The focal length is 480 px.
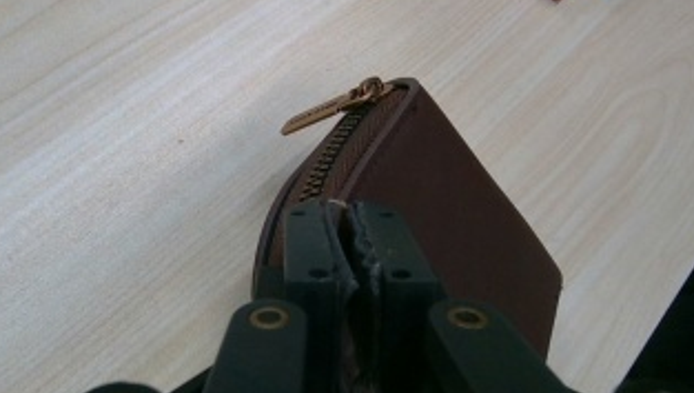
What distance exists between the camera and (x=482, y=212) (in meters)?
0.171

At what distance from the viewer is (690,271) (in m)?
0.233

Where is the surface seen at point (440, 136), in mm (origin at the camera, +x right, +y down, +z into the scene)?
(29, -19, 156)

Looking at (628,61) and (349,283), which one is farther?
(628,61)

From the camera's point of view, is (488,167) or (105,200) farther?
(488,167)

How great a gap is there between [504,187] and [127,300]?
153 millimetres

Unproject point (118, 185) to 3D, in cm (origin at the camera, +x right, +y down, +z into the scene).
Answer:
(-7.6, -0.4, 15.3)

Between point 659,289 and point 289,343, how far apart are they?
0.216m

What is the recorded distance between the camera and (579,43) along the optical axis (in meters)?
0.245

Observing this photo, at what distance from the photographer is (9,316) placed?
0.436 ft

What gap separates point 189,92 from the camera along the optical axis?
6.69 inches

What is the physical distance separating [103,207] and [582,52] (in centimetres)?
22.6

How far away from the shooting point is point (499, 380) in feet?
0.196

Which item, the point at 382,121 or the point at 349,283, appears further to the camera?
the point at 382,121

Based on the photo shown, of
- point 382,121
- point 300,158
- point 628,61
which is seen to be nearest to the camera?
point 382,121

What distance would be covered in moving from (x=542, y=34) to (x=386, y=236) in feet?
0.619

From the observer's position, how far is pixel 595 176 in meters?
0.228

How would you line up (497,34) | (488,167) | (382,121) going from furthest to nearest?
(497,34) → (488,167) → (382,121)

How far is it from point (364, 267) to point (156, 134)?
10.8cm

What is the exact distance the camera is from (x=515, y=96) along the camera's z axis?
0.223 m

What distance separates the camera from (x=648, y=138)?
245mm

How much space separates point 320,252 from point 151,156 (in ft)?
0.324

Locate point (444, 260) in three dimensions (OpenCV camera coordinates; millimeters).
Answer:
(30, 20, 152)
